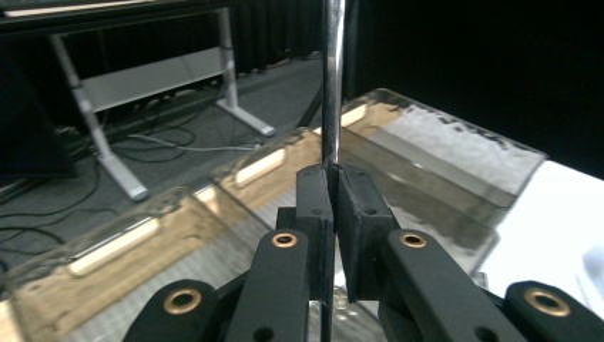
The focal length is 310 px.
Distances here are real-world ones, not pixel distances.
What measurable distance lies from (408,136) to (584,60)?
14.50 inches

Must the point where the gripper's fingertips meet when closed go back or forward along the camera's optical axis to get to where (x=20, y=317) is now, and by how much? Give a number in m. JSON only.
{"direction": "forward", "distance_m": 0.110}

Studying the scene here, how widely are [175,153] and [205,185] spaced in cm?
136.7

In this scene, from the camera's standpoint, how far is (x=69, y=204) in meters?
1.251

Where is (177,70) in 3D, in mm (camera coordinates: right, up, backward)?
(-642, 516, -1585)

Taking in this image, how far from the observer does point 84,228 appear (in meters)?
1.166

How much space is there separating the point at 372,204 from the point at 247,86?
2.280 m

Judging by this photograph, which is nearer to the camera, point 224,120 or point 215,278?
point 215,278

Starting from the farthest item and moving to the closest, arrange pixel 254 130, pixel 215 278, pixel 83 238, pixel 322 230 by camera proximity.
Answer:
pixel 254 130 → pixel 215 278 → pixel 83 238 → pixel 322 230

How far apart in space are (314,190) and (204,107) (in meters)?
1.997

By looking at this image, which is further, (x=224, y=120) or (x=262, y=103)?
(x=262, y=103)

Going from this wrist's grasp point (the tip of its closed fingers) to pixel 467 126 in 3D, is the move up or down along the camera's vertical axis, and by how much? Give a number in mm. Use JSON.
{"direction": "up", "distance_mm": 91}

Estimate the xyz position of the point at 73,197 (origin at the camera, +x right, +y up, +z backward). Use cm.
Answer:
(-95.7, -11.1, -128.3)

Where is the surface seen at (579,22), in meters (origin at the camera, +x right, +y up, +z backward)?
(0.503, 0.270, -0.559)

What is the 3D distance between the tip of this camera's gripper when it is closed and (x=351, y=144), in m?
0.413

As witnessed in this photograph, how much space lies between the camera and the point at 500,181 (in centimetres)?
45.6

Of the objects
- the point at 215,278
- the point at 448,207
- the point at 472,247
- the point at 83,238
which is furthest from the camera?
the point at 448,207

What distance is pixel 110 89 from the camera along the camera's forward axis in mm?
1404

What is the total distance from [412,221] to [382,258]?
13.49 inches

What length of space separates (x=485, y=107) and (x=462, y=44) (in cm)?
15.8

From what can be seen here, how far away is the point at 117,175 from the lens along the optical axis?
54.26 inches

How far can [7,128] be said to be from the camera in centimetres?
106.3

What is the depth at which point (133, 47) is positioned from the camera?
4.971 feet

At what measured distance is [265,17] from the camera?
7.299 ft

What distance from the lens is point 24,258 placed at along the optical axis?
1.055 meters

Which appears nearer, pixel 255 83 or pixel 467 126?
pixel 467 126

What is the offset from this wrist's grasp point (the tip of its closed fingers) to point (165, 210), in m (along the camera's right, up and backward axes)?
(-0.151, -0.033, -0.207)
